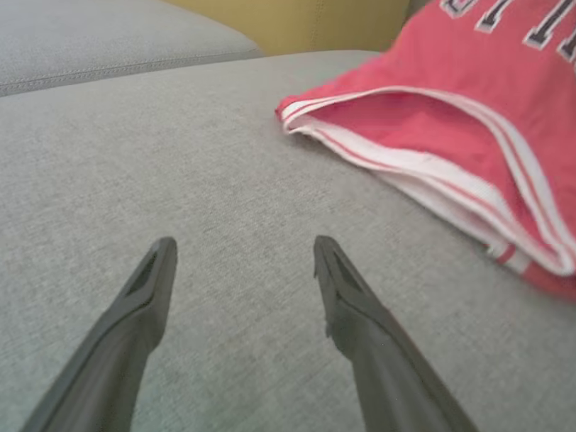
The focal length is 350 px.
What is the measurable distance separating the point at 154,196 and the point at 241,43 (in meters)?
0.563

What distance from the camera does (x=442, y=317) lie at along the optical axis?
0.488ft

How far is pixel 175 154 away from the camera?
0.643ft

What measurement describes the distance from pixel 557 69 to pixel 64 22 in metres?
0.640

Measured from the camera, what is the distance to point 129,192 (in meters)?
0.163

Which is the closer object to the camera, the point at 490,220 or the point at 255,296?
the point at 255,296

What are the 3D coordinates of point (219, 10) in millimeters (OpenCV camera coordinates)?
(-159, -480, 793)

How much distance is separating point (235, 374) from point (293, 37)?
0.697 meters

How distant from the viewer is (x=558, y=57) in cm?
21.6

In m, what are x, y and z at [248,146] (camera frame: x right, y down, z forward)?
(-0.025, -0.044, 0.217)

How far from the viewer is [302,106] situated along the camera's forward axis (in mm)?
220

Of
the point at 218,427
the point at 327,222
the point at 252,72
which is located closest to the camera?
the point at 218,427

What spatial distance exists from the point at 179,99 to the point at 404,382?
0.258 metres

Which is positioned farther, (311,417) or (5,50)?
(5,50)

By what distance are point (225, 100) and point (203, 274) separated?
0.181 m

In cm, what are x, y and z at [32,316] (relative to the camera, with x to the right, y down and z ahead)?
(-8.8, 3.5, 10.8)

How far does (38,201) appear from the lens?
148 mm

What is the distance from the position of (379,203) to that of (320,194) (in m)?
0.033

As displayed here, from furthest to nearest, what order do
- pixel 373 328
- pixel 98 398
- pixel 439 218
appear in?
pixel 439 218 > pixel 373 328 > pixel 98 398

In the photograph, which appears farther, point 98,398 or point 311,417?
point 311,417

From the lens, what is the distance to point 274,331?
125 mm

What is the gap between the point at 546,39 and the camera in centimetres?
22.2

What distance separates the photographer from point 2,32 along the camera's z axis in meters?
0.455
